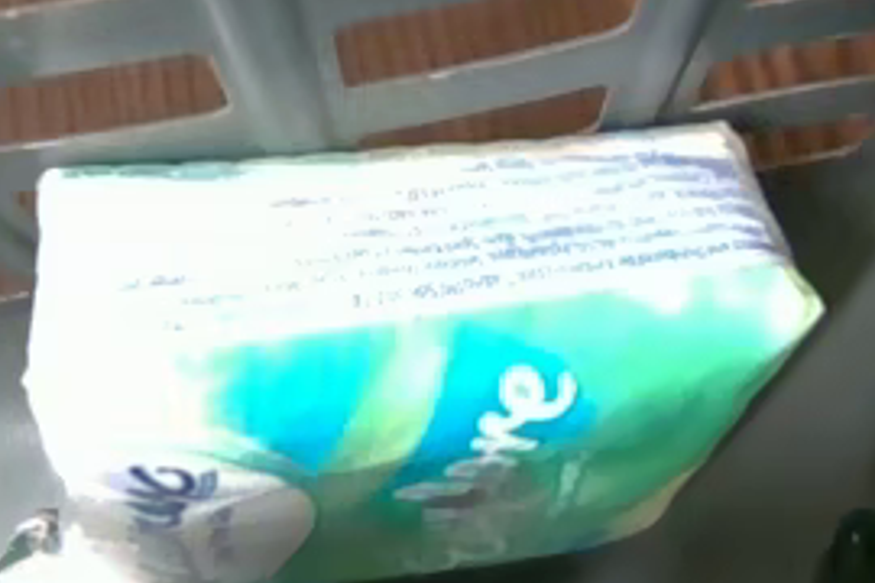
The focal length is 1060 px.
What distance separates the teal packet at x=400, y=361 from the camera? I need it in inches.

3.7 in

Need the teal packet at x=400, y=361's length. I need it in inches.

2.8 in

